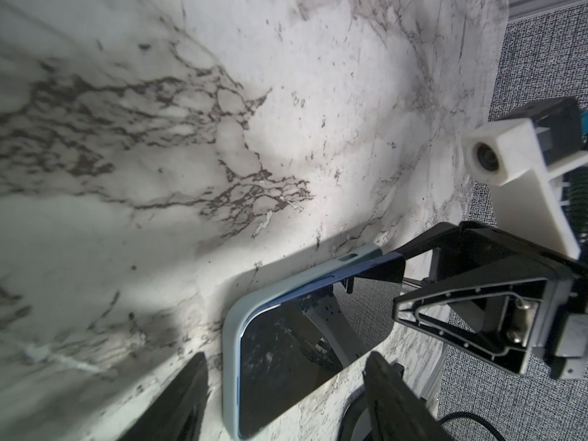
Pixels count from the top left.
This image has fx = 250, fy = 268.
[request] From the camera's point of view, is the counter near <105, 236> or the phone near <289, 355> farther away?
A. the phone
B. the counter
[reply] A. the phone
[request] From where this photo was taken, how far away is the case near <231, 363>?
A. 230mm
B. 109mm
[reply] B. 109mm
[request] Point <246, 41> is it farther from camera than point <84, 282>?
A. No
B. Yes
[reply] B. Yes
